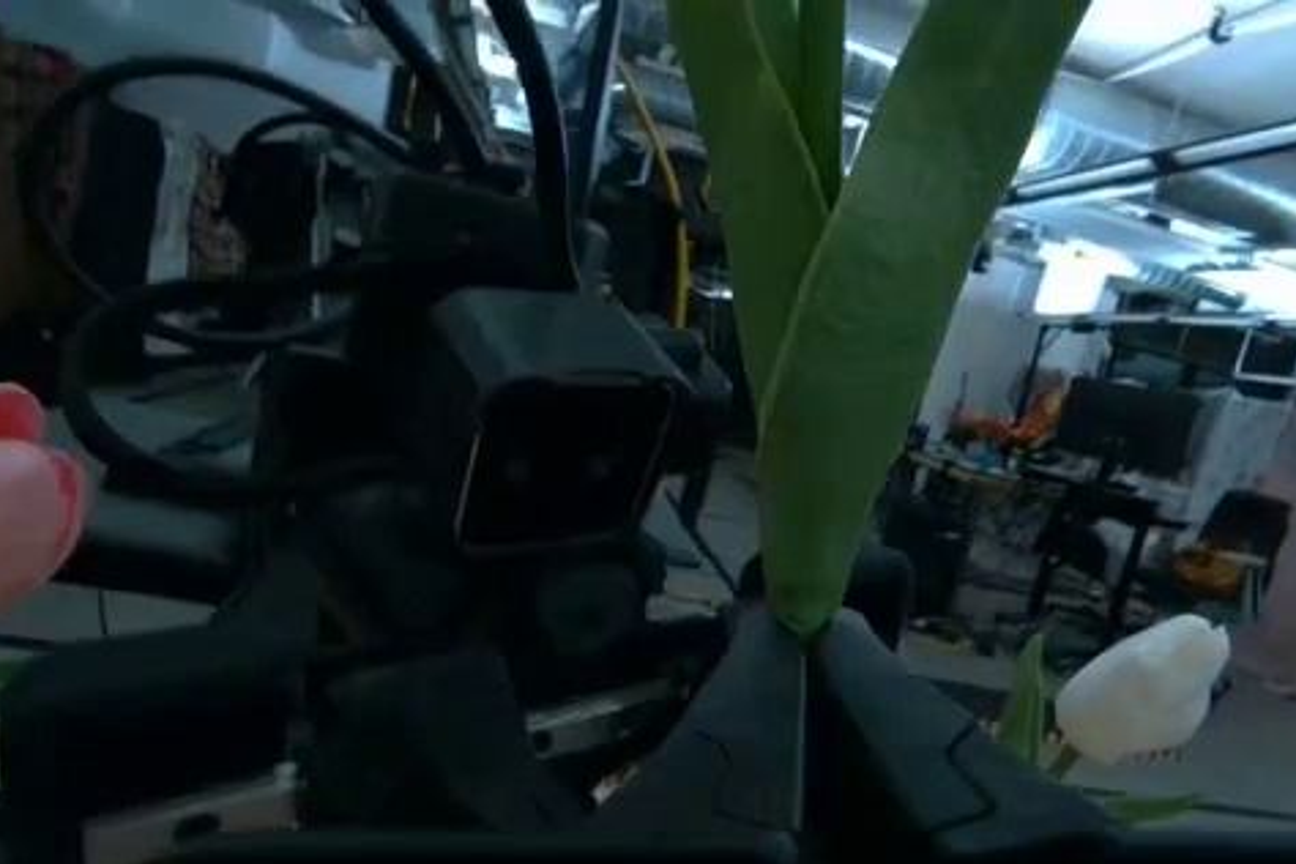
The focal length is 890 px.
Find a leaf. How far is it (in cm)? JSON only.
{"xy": [958, 110], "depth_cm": 9.6}
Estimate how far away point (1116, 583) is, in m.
4.535
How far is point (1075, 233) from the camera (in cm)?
519.6
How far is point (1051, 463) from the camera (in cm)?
482.5
